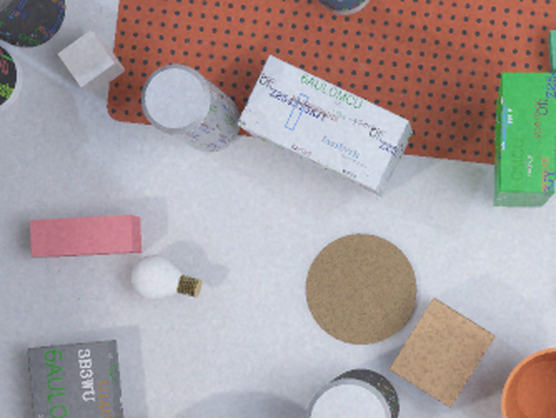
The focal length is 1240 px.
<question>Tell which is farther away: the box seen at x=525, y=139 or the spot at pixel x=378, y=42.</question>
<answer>The spot at pixel x=378, y=42</answer>
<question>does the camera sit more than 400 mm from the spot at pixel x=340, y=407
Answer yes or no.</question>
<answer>Yes</answer>
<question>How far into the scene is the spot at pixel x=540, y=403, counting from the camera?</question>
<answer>1030 mm</answer>
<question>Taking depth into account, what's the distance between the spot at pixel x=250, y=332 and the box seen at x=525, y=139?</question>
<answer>319 mm</answer>
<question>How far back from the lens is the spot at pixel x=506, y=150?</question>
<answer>885 mm</answer>
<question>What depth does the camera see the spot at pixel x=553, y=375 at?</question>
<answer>1030 mm</answer>
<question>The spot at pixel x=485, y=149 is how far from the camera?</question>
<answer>1054 mm</answer>
